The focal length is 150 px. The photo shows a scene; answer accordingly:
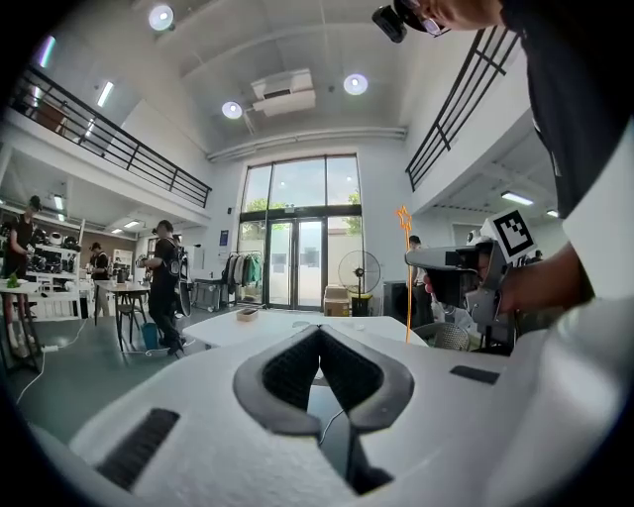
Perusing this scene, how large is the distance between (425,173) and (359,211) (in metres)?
1.99

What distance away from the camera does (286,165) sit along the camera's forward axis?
15.273 ft

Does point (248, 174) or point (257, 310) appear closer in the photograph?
point (257, 310)

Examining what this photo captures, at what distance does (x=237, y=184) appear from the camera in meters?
4.44

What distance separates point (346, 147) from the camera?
4.11 meters

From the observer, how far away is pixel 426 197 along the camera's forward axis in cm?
275.9

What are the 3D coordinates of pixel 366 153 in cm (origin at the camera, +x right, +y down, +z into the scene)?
(148.2, -304.0, 404.0)

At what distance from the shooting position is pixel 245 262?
142.81 inches

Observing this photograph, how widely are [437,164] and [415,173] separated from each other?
1.19 metres

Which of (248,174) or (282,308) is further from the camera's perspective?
(248,174)

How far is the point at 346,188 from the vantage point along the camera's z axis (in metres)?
4.23

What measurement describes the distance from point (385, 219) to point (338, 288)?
219.5 cm

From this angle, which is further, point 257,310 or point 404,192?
point 404,192

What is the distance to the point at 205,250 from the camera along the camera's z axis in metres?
4.24

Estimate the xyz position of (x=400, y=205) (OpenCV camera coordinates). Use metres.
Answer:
(2.252, -1.266, 3.688)

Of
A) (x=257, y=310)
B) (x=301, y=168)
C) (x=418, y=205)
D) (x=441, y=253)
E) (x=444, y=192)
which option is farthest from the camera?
(x=301, y=168)

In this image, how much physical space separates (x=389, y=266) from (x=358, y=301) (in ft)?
4.03

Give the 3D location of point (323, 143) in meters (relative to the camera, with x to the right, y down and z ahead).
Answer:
(0.169, -3.537, 4.228)

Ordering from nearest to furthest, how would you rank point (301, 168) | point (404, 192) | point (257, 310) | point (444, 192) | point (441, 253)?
point (441, 253) < point (257, 310) < point (444, 192) < point (404, 192) < point (301, 168)

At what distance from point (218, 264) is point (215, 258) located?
234mm

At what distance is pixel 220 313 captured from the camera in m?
3.23

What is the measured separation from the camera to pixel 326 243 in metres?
4.09

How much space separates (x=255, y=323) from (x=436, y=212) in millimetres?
4800
